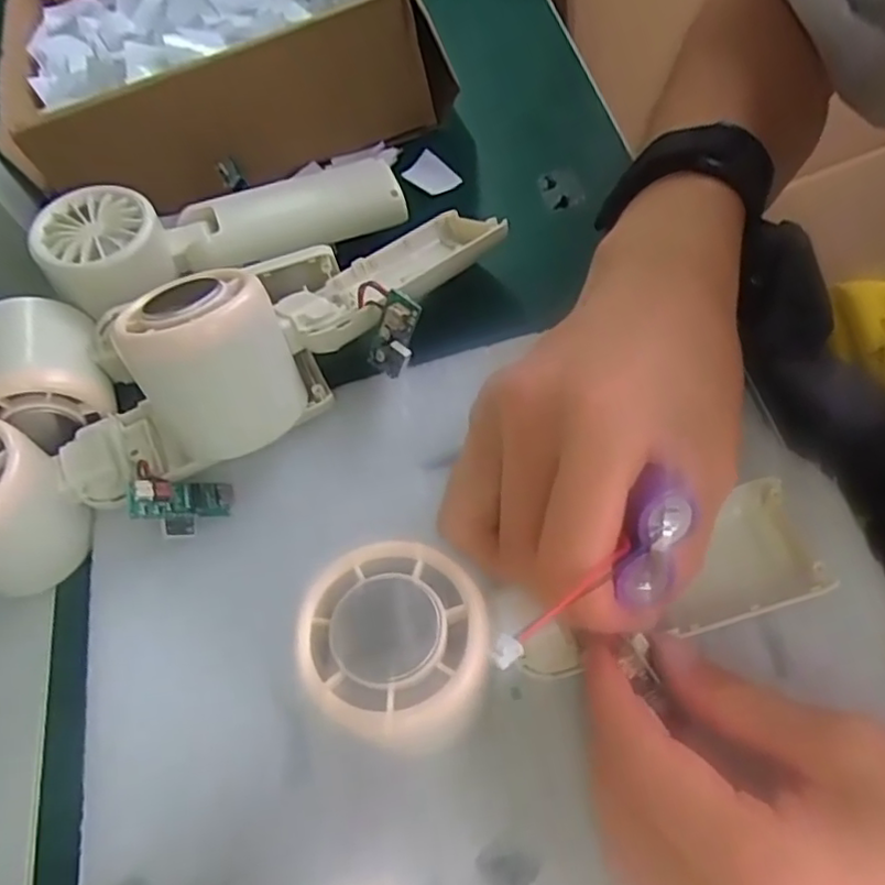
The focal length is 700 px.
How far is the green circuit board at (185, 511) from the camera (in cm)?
27.4
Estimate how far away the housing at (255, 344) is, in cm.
28.1
